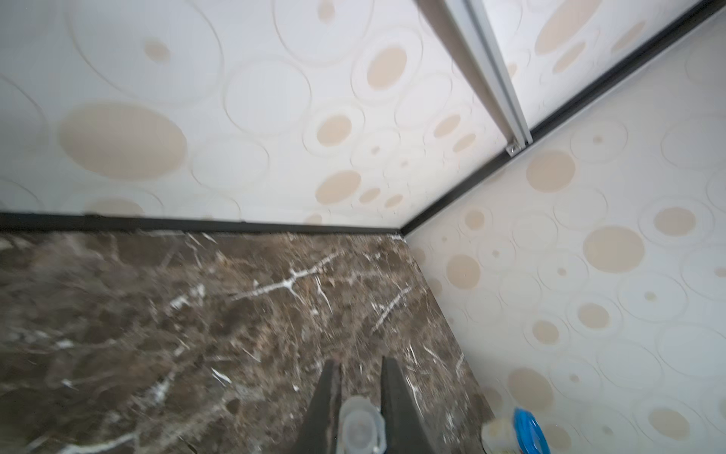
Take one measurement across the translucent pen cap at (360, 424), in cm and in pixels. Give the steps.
True span ≈ 1.2 cm
Opposite edges: (338, 424), (385, 424)
Span in the image = 385 - 338 = 47 px
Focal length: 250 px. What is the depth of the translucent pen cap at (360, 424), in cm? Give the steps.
Distance = focal length × true span / span in the image = 250 × 1.2 / 47 = 6.4 cm
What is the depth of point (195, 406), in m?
0.28
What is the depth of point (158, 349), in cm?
28.1
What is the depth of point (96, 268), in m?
0.28
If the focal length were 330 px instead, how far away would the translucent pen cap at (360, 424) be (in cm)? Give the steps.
Distance = focal length × true span / span in the image = 330 × 1.2 / 47 = 8.4 cm
